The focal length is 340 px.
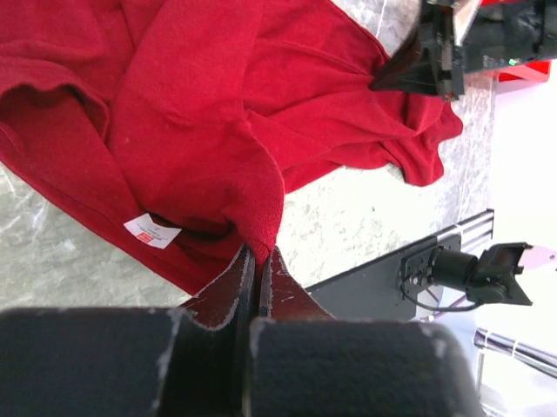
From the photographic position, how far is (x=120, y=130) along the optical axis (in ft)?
0.731

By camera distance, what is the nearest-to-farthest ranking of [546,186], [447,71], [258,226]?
[258,226], [447,71], [546,186]

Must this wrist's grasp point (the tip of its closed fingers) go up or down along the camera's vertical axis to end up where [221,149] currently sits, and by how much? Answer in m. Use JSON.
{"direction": "up", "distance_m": 0.060}

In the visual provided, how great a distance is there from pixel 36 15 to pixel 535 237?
0.876 meters

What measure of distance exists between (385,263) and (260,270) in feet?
1.370

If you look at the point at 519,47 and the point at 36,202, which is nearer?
the point at 36,202

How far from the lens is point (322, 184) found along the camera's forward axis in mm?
385

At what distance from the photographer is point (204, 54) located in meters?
0.236

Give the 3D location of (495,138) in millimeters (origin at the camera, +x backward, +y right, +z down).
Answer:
(-717, 465, -154)

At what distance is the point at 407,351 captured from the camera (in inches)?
1.22

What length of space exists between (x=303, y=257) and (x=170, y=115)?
21.7cm

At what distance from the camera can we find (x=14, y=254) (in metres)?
0.212

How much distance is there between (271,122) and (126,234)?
154mm

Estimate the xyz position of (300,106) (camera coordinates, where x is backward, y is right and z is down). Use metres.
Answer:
(-0.327, 0.023, -0.100)

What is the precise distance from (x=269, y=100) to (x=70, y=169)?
17.4 centimetres

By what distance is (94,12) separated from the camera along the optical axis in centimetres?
22.1

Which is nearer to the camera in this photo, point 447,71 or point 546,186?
point 447,71

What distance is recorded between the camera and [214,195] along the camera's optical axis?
7.82 inches

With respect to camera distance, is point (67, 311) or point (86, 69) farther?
point (86, 69)

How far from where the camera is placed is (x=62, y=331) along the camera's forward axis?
32 mm

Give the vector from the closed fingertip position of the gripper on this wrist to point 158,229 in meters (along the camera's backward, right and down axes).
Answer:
(-0.081, -0.074, -0.005)

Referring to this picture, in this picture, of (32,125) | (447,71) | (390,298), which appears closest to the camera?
(32,125)

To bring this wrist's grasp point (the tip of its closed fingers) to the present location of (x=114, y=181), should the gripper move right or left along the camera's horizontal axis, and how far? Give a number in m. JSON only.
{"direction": "left", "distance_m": 0.099}

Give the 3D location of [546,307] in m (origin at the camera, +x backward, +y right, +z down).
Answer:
(-0.707, 0.566, 0.203)

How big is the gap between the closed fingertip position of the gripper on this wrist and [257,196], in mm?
35

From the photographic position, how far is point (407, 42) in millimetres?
339

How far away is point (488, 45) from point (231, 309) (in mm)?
332
